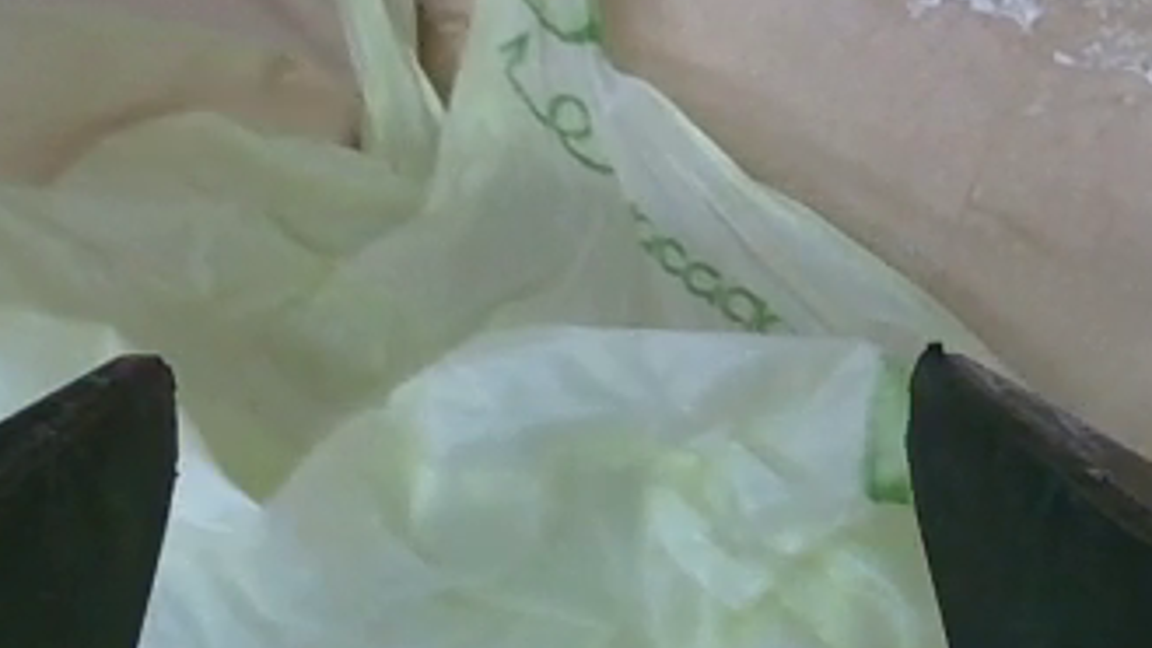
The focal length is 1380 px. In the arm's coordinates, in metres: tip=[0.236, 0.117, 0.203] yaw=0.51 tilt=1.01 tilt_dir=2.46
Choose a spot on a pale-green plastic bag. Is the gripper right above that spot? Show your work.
Pale-green plastic bag: at (540, 583)
Spot straight below the gripper: (796, 330)
Offset right in the picture: about -0.040 m
Offset up in the picture: about -0.042 m
Picture right, in the arm's axes = (cos(yaw), sin(yaw)) = (cos(0.51), sin(0.51)) = (0.873, 0.488)
Picture up, in the arm's axes = (-sin(yaw), cos(yaw)) = (-0.488, 0.873)
Move = offset right * picture right + offset up * picture up = -0.040 * (0.873, 0.488) + (-0.042) * (-0.488, 0.873) = (-0.014, -0.056) m
Goal = tip + move = (0.236, 0.117) + (-0.014, -0.056) = (0.222, 0.061) m
Length of the move = sqrt((-0.014)^2 + (-0.056)^2) = 0.058 m
Lined up (within 0.02 m)? 0.058 >= 0.02, so no
